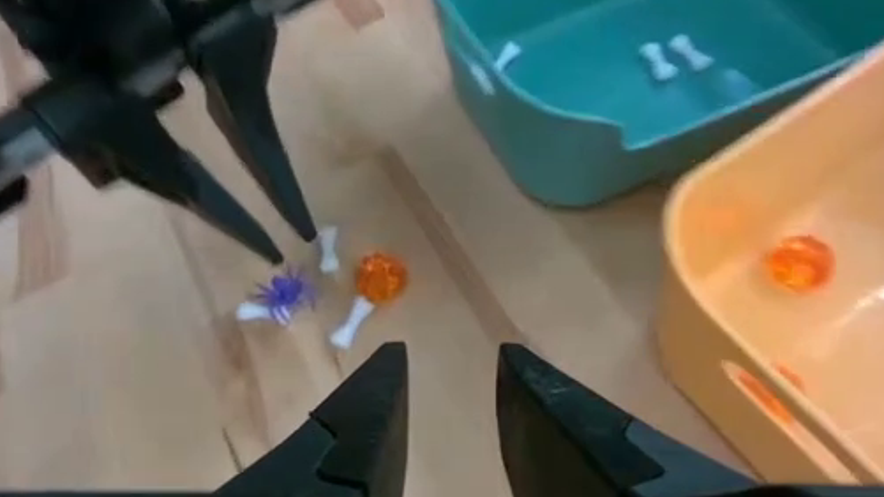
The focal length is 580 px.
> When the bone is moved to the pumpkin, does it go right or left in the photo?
right
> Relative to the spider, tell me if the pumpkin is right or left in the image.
right
